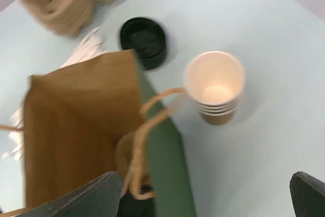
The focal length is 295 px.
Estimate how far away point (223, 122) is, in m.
0.519
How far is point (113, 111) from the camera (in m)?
0.409
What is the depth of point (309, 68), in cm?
56.7
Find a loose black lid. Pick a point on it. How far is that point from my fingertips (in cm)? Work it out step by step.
Where the fingertips would meet: pixel (202, 171), depth: about 14.9 cm
Loose black lid: pixel (142, 39), depth: about 57.2 cm
Forward = object depth - fingertip depth = 57.2 - 14.9 = 42.3 cm
Right of the fingertips: about -12.0 cm
Down from the fingertips: about -20.8 cm
Total distance = sqrt(forward^2 + right^2 + down^2) = sqrt(42.3^2 + (-12.0)^2 + (-20.8)^2) = 48.6 cm
